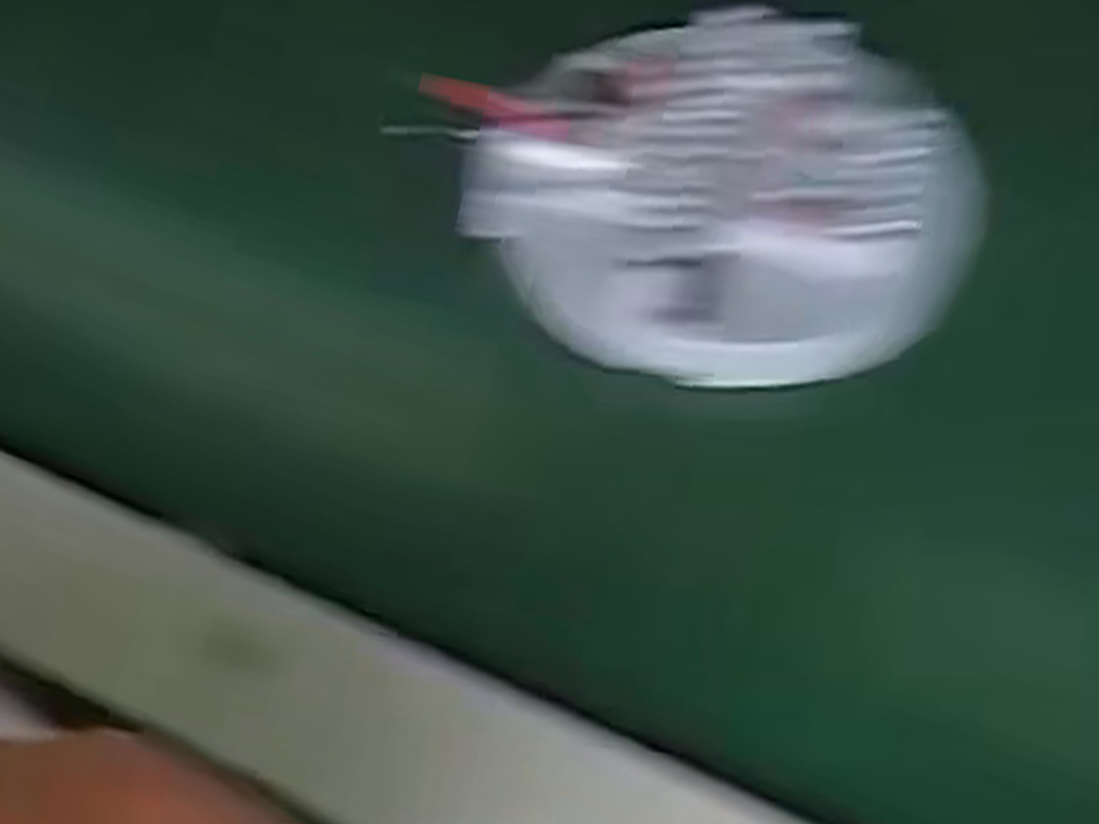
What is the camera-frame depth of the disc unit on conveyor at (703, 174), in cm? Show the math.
Edge pixels: (458, 206), (986, 202)
Physical span parallel to the image plane ≈ 12.3 cm
Apparent span = sqrt((986 - 458)^2 + (206 - 202)^2) = 528 px
Focal length ≈ 1530 px
Depth = focal length * physical span / apparent span = 1530 * 12.3 / 528 = 35.6 cm
